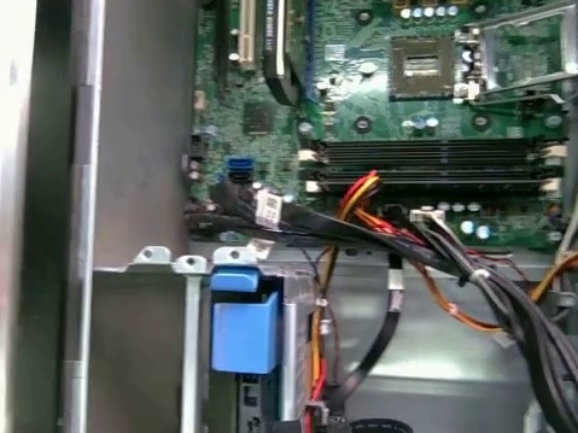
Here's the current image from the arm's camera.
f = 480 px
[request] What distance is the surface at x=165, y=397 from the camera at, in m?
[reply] Around 0.302 m.
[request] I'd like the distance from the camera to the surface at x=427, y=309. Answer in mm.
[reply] Around 320 mm.
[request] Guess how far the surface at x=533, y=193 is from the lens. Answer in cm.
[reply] Around 29.9 cm.
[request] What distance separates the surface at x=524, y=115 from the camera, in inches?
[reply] Around 12.1 in.
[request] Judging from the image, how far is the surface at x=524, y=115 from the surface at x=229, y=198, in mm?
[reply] Around 193 mm.
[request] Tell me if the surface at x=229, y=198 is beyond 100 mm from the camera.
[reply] Yep.
